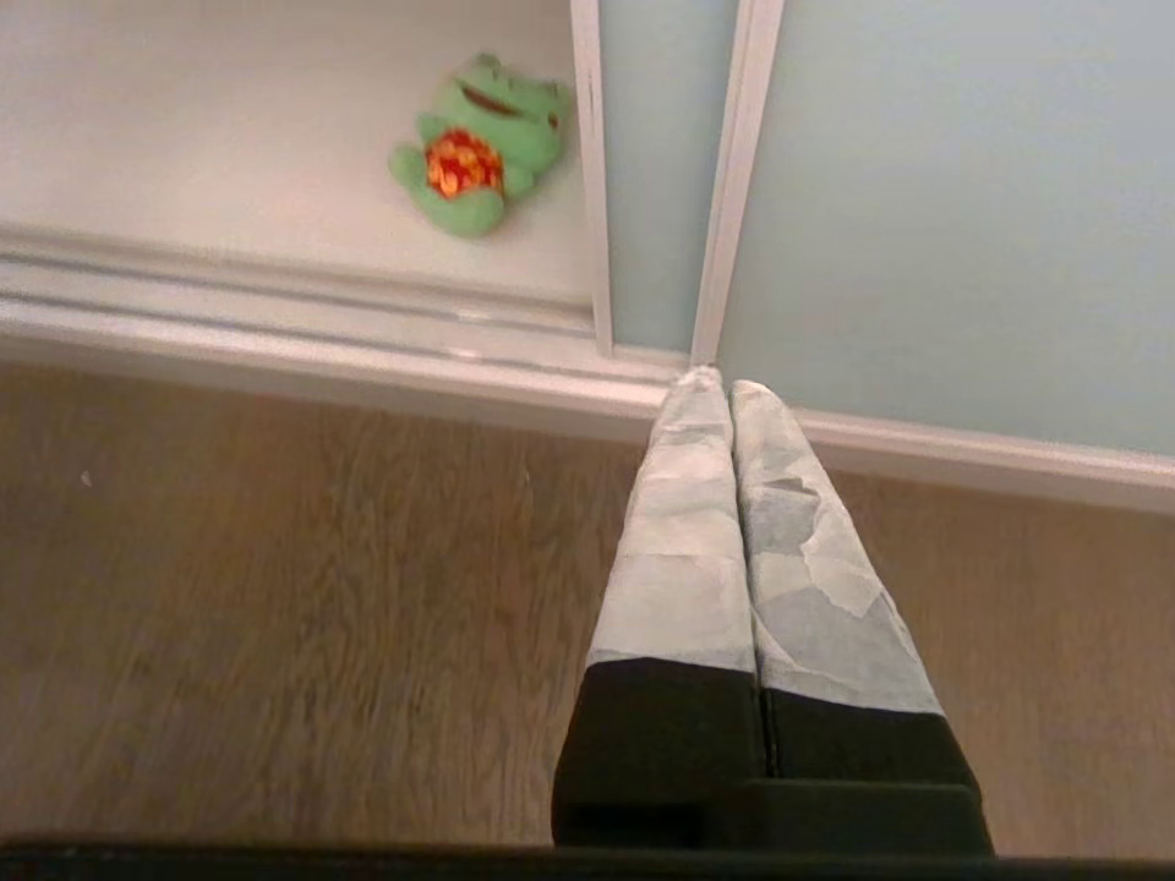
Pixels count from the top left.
distance camera the frog at (x=491, y=126)
28.0 in or so.
How wide is the frog at (x=491, y=126), so I know how far to open the claw?
Around 6.4 in, I'd say.
